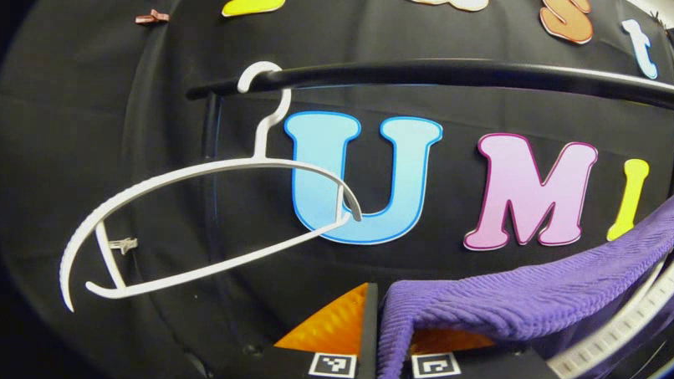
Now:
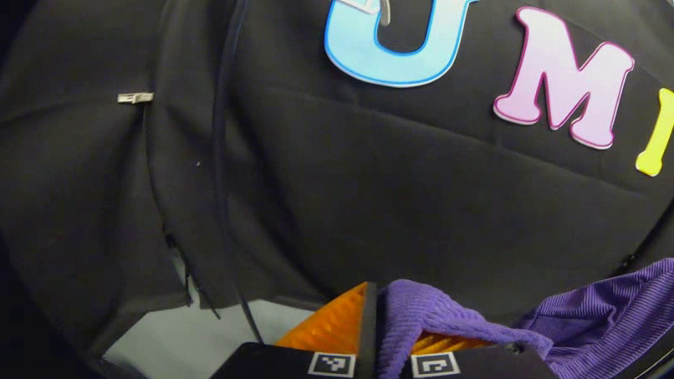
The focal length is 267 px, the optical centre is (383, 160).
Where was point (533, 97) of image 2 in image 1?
[501, 224]
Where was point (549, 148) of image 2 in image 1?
[521, 258]
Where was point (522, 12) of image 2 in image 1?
[483, 141]
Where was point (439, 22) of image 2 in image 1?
[402, 174]
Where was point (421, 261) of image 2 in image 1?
hidden
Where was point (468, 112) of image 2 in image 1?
[441, 249]
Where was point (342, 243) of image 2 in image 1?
hidden
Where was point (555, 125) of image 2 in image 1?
[524, 241]
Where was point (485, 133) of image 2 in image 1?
[459, 264]
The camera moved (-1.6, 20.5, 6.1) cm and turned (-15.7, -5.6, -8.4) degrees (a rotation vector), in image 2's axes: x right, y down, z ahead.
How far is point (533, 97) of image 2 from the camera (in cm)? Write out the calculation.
In image 1: (501, 224)
Lens distortion: too large to triangulate
Depth ≈ 48.4 cm
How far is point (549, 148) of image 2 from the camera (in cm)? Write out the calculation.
In image 1: (521, 258)
Lens distortion: too large to triangulate
Depth ≈ 51.8 cm
